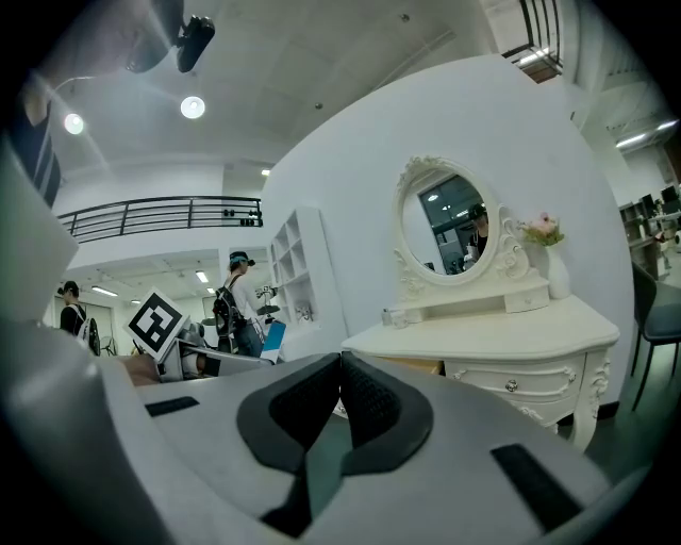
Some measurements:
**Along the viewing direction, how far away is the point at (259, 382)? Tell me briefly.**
The point at (259, 382) sits about 6.3 centimetres away.

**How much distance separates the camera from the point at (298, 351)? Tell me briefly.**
Roughly 113.7 centimetres.

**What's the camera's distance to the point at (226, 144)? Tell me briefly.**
307.3 centimetres or so.

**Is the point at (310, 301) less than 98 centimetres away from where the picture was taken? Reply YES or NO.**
NO

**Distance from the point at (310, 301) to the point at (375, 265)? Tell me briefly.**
My estimate is 99.4 centimetres.

